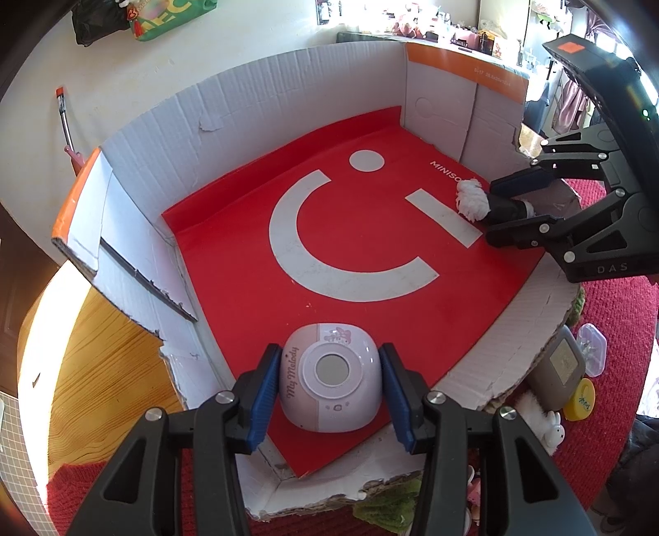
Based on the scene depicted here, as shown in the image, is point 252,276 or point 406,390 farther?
point 252,276

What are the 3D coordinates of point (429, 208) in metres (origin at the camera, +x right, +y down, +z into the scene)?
(0.077, -0.057, 0.179)

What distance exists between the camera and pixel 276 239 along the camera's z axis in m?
0.175

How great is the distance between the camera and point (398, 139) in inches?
8.75

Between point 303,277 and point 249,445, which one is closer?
point 249,445

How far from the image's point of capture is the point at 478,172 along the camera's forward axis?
0.626 feet

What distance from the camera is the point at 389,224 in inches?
6.86

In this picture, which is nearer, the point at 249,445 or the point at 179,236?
the point at 249,445

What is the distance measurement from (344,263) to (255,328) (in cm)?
6.9

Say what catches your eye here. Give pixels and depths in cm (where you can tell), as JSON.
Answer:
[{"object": "grey box", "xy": [560, 363]}, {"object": "clear case", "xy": [591, 349]}, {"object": "roll", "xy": [490, 204], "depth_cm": 15.3}, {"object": "red rug", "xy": [610, 330]}, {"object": "open cardboard box", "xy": [255, 107]}, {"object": "yellow lid", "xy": [581, 398]}]

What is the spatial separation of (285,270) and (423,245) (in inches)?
3.74

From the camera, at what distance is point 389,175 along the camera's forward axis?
197 mm

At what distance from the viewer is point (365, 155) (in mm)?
211

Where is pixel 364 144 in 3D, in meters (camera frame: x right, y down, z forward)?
(0.034, -0.133, 0.219)

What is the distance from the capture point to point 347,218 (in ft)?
0.587

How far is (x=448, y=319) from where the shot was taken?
0.466ft

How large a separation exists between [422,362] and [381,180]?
14.4 cm

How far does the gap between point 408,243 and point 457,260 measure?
3.6 cm
